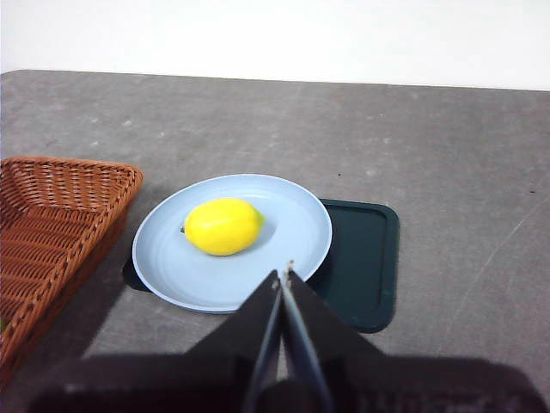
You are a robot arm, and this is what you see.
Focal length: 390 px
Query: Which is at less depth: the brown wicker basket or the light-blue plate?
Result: The light-blue plate.
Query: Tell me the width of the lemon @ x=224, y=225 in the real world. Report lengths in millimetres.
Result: 65 mm.
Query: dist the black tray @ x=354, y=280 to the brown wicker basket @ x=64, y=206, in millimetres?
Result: 354 mm.
